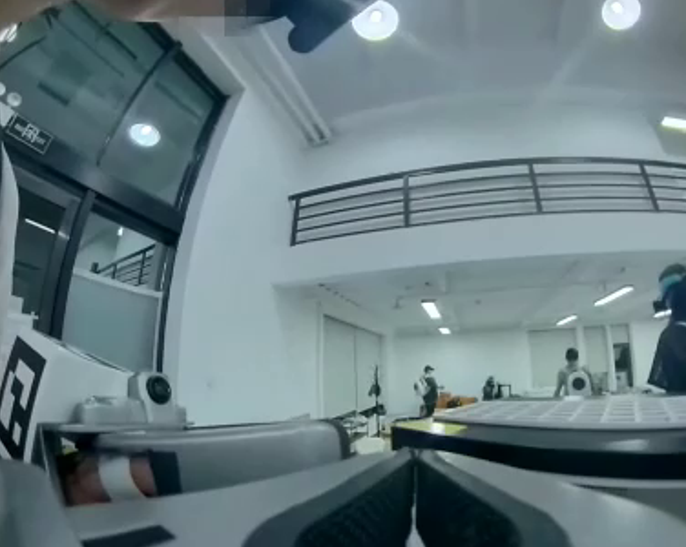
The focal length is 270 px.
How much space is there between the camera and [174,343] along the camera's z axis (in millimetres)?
2290

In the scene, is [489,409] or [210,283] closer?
[489,409]

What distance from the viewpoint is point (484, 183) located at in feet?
9.635

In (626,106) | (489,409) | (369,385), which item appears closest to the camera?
(489,409)

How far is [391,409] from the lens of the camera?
236.90 inches

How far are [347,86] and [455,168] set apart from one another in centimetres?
190.0

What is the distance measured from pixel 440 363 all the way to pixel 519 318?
2.133 m

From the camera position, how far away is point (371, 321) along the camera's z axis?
6178 millimetres

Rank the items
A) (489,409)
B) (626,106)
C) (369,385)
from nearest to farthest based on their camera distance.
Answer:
(489,409)
(626,106)
(369,385)

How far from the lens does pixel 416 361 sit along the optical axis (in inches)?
243.54

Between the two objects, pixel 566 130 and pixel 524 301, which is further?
pixel 524 301

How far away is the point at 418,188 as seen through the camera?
3243mm

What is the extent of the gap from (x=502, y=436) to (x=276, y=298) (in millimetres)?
3464

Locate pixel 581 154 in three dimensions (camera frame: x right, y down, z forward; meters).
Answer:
(2.839, -1.668, 2.552)

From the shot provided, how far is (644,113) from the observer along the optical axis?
2327mm

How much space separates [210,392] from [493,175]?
12.434 ft

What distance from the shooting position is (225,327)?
108.18 inches

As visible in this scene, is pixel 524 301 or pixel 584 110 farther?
pixel 524 301

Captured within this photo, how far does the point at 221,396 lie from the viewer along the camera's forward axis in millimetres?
2517

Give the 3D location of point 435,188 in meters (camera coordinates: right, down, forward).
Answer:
(1.068, -1.057, 3.181)

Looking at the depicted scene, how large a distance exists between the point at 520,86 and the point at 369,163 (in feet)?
7.817

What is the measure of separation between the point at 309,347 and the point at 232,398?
1504 mm

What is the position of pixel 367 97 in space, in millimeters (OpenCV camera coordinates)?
(235, -2500, 3687)
